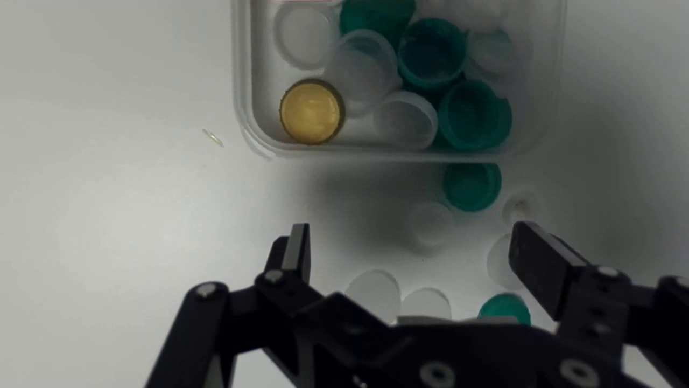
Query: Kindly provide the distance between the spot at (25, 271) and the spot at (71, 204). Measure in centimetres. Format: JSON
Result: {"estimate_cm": 4.8}
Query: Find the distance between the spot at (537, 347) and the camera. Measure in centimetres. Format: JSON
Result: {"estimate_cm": 8.0}
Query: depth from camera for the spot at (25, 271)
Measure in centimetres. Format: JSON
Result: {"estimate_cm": 21.9}
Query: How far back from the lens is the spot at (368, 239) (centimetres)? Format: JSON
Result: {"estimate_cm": 25.5}
